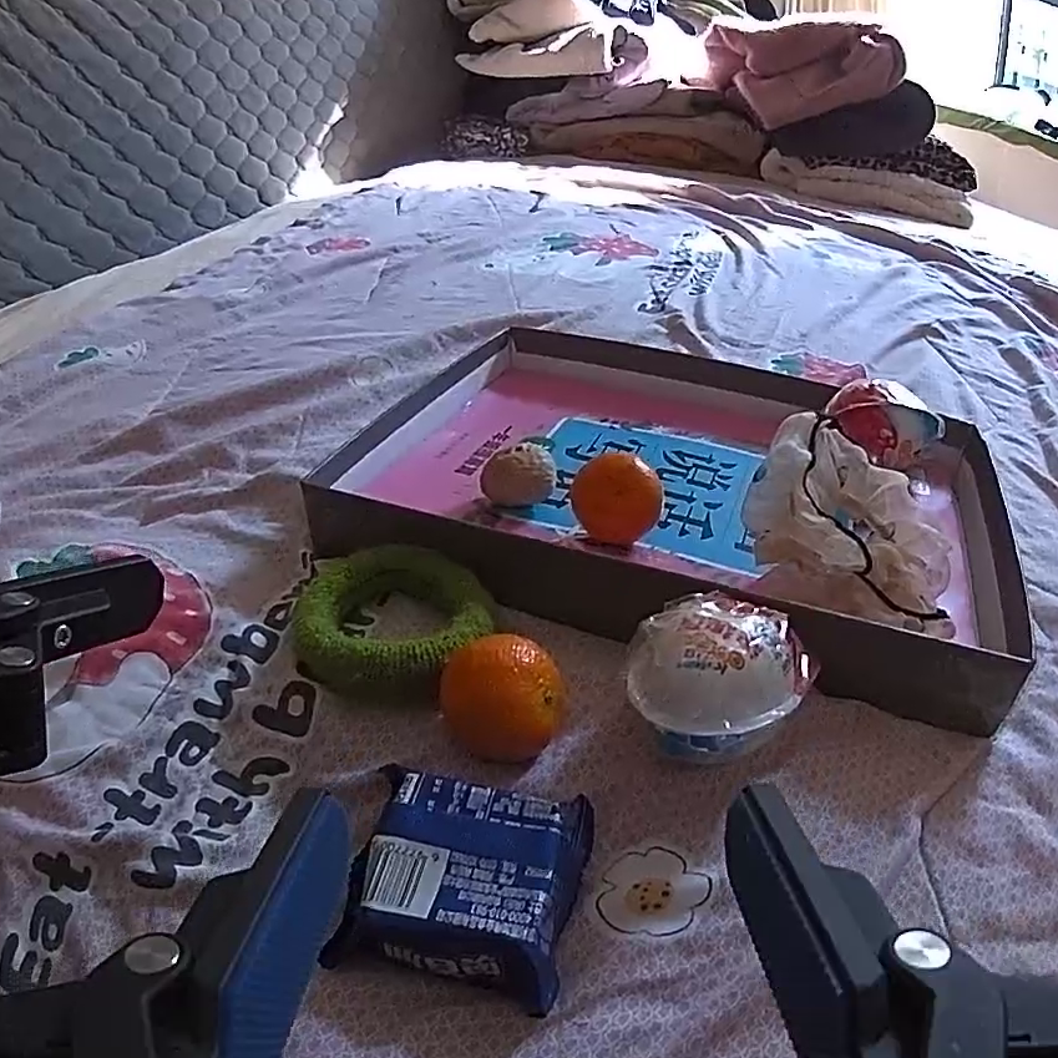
To make the wrapped white cup at (718, 677)'s bounding box enclose the brownish ball at (519, 475) as well, do you extend it on the left or right side?
left

To set a cup at the far left of the pair in the image, next to which object should it go, the wrapped white cup at (718, 677) or the loose orange at (502, 694)?
the loose orange

After a horizontal mirror of the image, is the white netted puff at (862, 515) found to the left or right of the brownish ball at (519, 475)?
left

